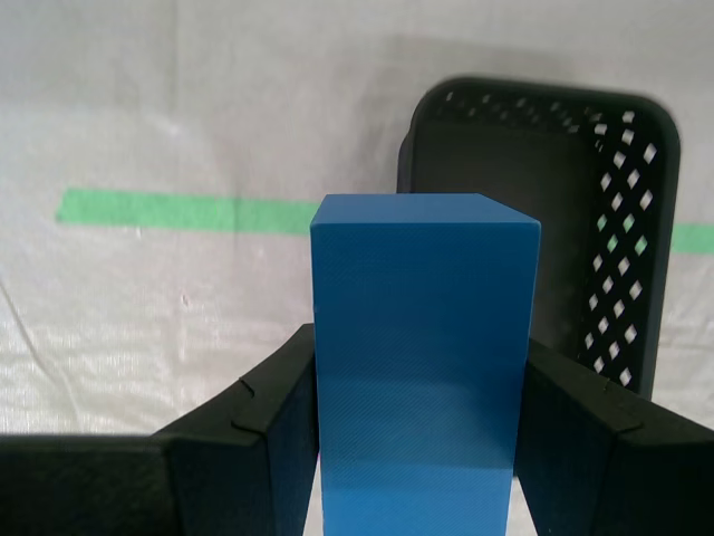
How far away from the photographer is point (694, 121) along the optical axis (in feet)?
0.88

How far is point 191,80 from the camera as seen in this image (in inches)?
8.88

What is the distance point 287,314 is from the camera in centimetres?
25.5

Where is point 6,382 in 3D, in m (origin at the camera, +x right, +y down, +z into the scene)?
(-0.197, 0.061, 0.238)

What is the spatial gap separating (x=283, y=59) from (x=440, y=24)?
9.0 centimetres

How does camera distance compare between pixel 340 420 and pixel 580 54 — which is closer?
pixel 340 420

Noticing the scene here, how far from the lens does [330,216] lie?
8.2 centimetres

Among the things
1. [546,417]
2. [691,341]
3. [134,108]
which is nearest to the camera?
[546,417]

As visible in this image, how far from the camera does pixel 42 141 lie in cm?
22.3

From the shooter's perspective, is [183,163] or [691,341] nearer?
[183,163]

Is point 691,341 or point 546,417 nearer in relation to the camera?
point 546,417

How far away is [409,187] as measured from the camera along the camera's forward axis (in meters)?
0.20

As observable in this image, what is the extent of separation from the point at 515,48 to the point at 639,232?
12.4 centimetres

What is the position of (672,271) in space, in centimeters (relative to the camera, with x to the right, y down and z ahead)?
(19.8, 0.0, 28.1)

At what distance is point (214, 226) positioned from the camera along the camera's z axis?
244 mm

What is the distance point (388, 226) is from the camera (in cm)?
7.5

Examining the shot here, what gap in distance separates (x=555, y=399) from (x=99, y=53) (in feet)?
0.85

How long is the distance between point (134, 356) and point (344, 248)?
8.49 inches

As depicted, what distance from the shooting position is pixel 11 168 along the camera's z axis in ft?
0.73

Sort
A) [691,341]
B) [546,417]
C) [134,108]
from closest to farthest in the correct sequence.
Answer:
[546,417], [134,108], [691,341]

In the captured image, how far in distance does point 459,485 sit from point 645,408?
4.3 centimetres

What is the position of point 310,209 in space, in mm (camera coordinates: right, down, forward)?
(-32, -35, 249)
